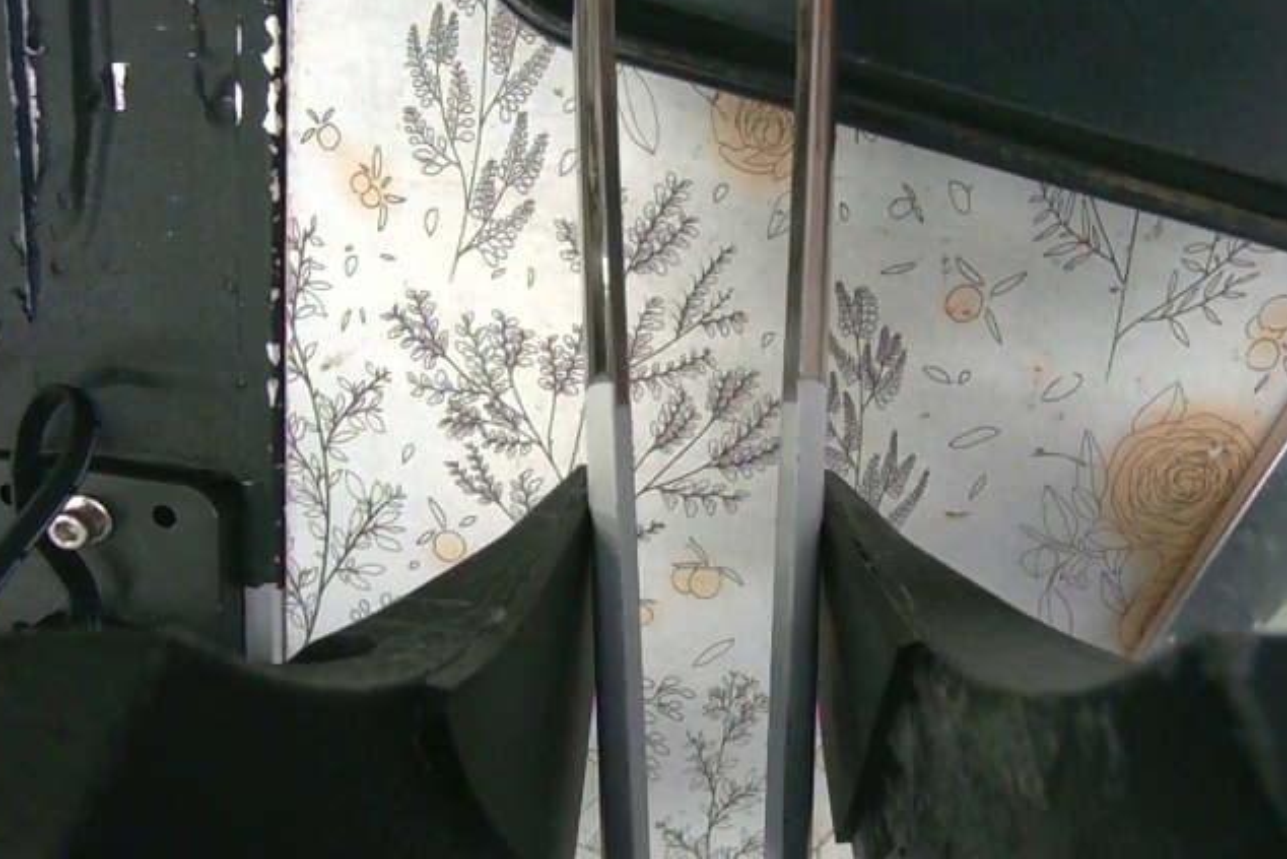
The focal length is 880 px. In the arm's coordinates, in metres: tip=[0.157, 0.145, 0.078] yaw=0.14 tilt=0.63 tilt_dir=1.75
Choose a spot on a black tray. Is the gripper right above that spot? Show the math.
Black tray: pixel (1255, 57)
Spot straight below the gripper: (717, 381)
Offset right in the picture ≈ 0.123 m
Offset up in the picture ≈ 0.077 m
Picture right, in the arm's axes = (cos(yaw), sin(yaw)) = (cos(0.14), sin(0.14)) = (0.990, 0.140)
Picture up, in the arm's axes = (-sin(yaw), cos(yaw)) = (-0.140, 0.990)
Move = offset right × picture right + offset up × picture up = 0.123 × (0.990, 0.140) + 0.077 × (-0.140, 0.990) = (0.111, 0.093) m
Goal = tip + move = (0.157, 0.145) + (0.111, 0.093) = (0.268, 0.238) m
Length of the move = √(0.111² + 0.093²) = 0.145 m
Lined up (within 0.02 m)? 0.145 ≥ 0.02, so no
